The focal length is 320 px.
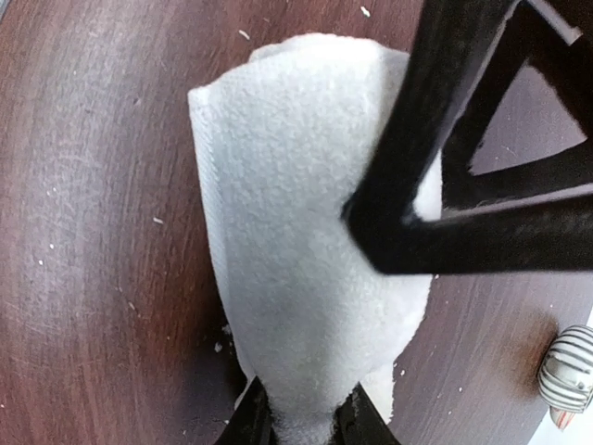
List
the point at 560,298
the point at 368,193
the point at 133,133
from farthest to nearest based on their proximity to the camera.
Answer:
1. the point at 560,298
2. the point at 133,133
3. the point at 368,193

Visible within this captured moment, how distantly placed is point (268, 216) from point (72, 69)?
0.074 meters

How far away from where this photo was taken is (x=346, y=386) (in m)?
0.069

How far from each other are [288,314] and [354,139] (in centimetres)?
4.0

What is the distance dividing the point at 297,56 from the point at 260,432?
86mm

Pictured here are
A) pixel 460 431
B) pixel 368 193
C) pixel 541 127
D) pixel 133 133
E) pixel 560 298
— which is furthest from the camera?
pixel 560 298

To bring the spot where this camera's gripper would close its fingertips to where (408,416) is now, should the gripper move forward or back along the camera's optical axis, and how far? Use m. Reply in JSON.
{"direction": "forward", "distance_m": 0.064}

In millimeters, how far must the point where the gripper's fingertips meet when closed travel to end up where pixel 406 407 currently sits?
100

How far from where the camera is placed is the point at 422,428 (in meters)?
0.168

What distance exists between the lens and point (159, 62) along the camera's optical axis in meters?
0.079

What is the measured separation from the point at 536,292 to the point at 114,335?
0.894 ft

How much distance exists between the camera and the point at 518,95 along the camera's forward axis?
14.7cm

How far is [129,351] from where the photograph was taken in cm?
8.9

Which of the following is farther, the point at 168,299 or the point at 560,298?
the point at 560,298

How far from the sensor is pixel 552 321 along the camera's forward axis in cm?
23.5

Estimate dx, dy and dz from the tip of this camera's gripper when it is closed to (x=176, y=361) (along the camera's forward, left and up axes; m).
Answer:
(0.004, 0.045, 0.006)

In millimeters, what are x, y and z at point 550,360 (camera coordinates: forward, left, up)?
(241, -269, -150)

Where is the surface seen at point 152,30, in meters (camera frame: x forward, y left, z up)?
(0.075, 0.045, 0.057)

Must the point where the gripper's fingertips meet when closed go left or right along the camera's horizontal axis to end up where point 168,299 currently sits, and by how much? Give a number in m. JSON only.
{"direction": "left", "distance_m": 0.044}

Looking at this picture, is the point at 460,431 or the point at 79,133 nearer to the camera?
the point at 79,133

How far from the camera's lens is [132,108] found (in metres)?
0.078

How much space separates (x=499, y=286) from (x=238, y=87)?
0.614 feet

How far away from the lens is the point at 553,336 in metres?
0.249

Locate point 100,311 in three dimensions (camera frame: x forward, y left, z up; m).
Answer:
(0.083, 0.064, -0.029)

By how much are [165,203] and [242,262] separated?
1.37 inches

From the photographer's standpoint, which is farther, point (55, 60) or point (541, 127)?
point (541, 127)

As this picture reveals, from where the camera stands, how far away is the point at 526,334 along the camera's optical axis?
0.681 feet
